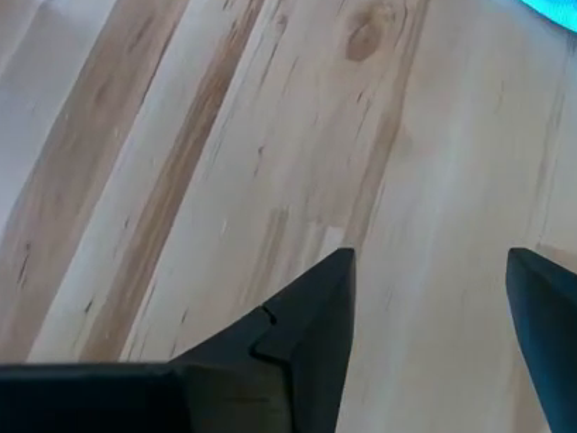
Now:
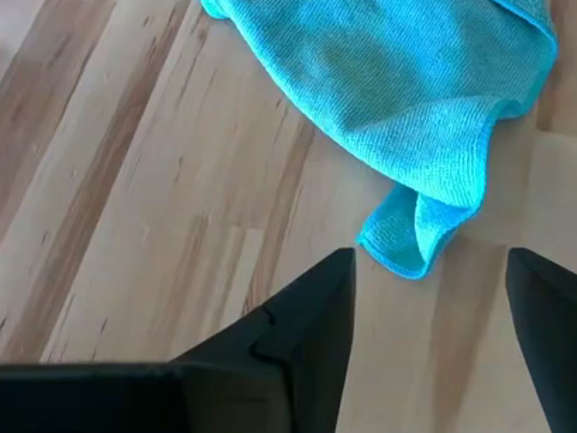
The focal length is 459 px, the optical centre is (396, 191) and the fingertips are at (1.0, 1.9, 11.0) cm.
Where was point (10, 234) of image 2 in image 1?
[94, 219]
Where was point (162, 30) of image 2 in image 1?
[242, 13]
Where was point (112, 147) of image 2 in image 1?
[191, 135]
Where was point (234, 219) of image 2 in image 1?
[314, 215]
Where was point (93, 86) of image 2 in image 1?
[173, 71]
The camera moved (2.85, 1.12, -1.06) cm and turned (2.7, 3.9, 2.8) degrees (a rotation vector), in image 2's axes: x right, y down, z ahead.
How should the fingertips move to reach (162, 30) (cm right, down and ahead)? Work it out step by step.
Same point in image 1: (242, 13)
Lens distortion: small
With the camera's turn undone = (242, 13) rotated by (-2.7, -3.9, -2.8) degrees = (201, 42)
Parallax in x = 201 - 162 = 39 px
Pixels from centre = 201 - 396 = -195 px
Depth = (focal length · move right - pixels from centre · move ahead) / parallax = (459 · 2.85 - (-195) · (-1.06)) / 39 = (1308.15 - 206.7) / 39 = 1101.45 / 39 = 28.2 cm
Right of the camera ≈ -14.5 cm
Down from the camera ≈ -10.0 cm
From the fingertips = (right, down, depth) - fingertips = (-14.5, -10.0, 28.2) - (1.0, 1.9, 11.0) = (-15.5, -11.9, 17.2) cm
Would closing now pinch that exact spot? no
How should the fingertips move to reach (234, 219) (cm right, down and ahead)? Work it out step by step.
Same point in image 1: (314, 215)
Lens distortion: small
With the camera's turn undone = (314, 215) rotated by (-2.7, -3.9, -2.8) degrees = (283, 242)
Parallax in x = 283 - 234 = 49 px
Pixels from centre = 283 - 396 = -113 px
Depth = (focal length · move right - pixels from centre · move ahead) / parallax = (459 · 2.85 - (-113) · (-1.06)) / 49 = (1308.15 - 119.78) / 49 = 1188.37 / 49 = 24.3 cm
Right of the camera = (x - centre x) · depth / focal length = (234 - 396) · 24.3 / 459 = -8.6 cm
Down from the camera = (y - centre y) · depth / focal length = (219 - 191) · 24.3 / 459 = 1.5 cm
From the fingertips = (right, down, depth) - fingertips = (-8.6, 1.5, 24.3) - (1.0, 1.9, 11.0) = (-9.6, -0.4, 13.3) cm
Would closing now pinch that exact spot? no
